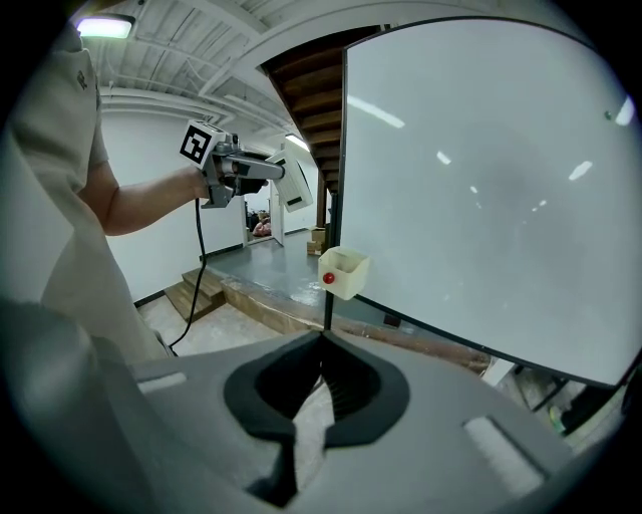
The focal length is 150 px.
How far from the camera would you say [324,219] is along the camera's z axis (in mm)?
3022

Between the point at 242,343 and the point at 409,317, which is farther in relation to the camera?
the point at 242,343

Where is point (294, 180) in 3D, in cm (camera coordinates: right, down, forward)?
(-5.2, -13.4, 25.6)

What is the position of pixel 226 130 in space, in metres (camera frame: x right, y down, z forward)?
(-1.677, -2.148, 1.916)

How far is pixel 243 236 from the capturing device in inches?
110.62

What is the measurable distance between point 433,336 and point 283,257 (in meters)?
2.142

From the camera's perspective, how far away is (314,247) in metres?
2.509

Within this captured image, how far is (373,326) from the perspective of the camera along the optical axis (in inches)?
40.60

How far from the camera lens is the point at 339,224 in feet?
1.569

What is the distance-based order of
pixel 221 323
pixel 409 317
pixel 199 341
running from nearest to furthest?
pixel 409 317
pixel 199 341
pixel 221 323

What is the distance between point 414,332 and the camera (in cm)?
94.4

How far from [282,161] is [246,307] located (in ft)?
5.099

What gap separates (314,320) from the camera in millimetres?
1098

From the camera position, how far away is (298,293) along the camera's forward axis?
1.446 m

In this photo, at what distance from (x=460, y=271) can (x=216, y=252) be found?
297.1 cm

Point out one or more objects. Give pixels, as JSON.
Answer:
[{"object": "box", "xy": [344, 270]}]

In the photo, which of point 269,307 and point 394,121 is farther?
point 269,307

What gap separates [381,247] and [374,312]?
0.969m
